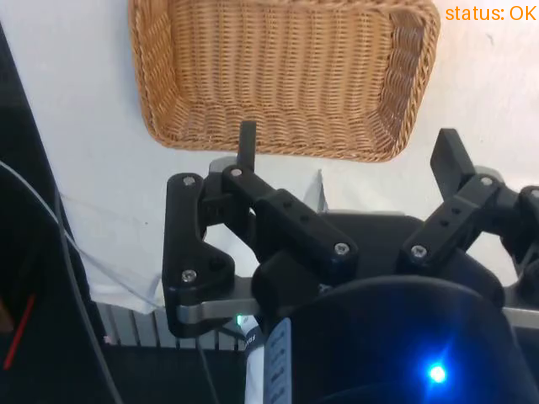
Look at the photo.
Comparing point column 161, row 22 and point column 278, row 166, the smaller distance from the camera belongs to point column 161, row 22.
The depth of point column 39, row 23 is 559 mm.
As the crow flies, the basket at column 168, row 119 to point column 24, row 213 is 808 mm.
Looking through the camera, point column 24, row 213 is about 1236 mm away.
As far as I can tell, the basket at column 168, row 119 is 591 mm from the camera.
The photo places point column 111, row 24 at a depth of 557 mm.
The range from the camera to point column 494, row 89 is 599 mm.
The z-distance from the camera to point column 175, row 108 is 600 mm.
